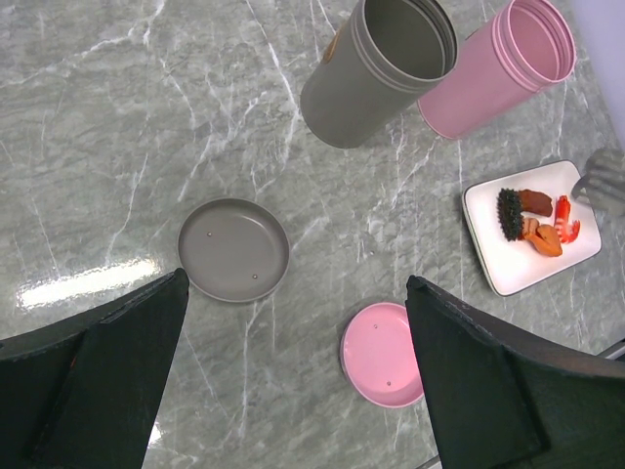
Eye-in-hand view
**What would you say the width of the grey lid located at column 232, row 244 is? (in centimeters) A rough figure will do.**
The grey lid located at column 232, row 244: about 11 centimeters.

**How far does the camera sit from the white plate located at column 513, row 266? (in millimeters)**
That's 530 millimeters.

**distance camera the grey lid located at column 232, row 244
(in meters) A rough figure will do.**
0.40 meters from the camera.

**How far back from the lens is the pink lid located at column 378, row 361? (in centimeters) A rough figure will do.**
44 centimeters or so.

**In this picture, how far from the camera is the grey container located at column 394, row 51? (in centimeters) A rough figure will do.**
About 42 centimeters.

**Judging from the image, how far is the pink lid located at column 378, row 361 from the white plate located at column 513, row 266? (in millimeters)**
Estimated: 247 millimeters.

